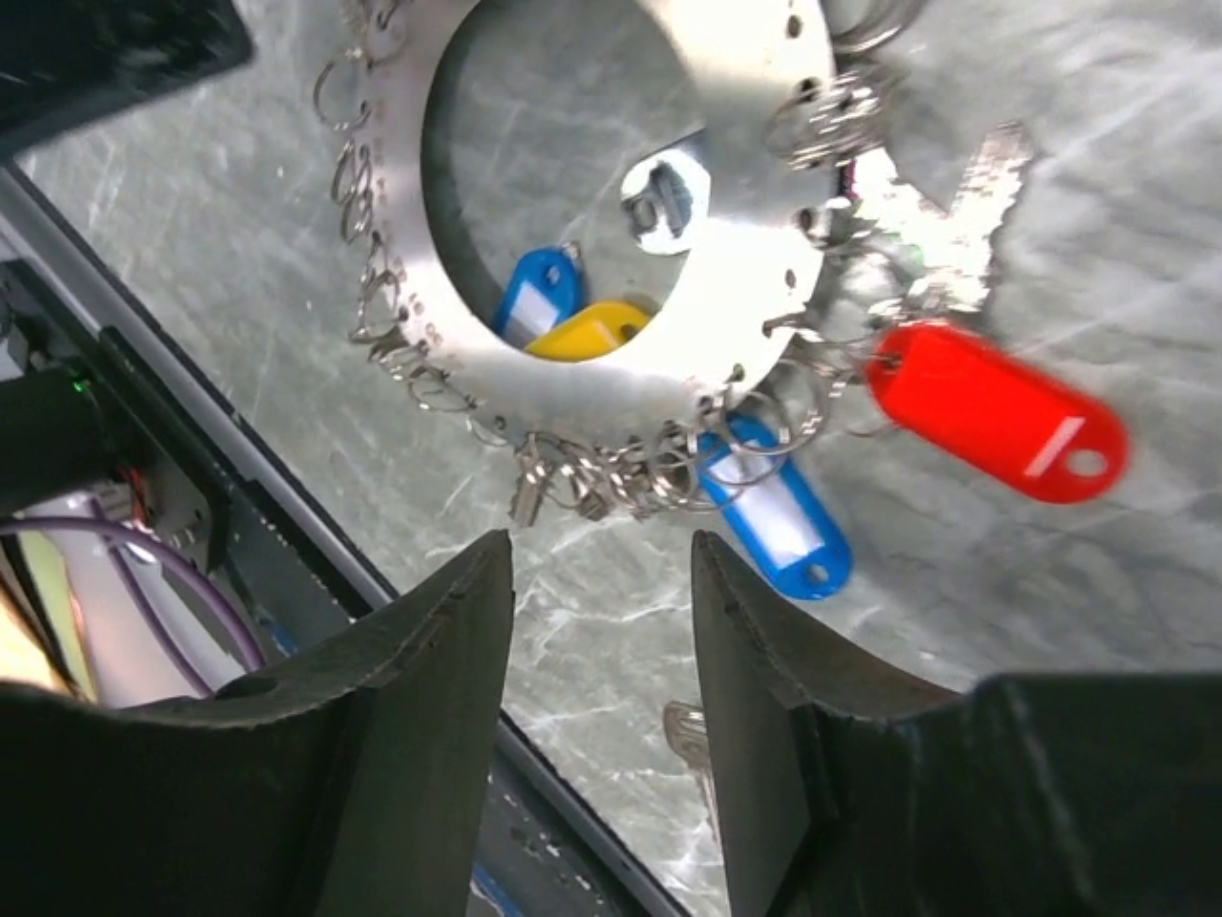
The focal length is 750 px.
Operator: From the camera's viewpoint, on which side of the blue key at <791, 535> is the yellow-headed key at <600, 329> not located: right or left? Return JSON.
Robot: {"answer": "right"}
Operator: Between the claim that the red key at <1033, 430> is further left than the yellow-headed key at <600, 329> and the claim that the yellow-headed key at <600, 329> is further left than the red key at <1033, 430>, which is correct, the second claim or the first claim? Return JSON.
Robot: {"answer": "the second claim"}
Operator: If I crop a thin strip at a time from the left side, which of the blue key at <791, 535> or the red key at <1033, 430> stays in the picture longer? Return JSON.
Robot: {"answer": "the red key"}
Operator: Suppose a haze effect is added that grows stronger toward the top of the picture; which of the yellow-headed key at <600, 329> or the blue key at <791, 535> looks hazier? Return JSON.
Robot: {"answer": "the yellow-headed key"}
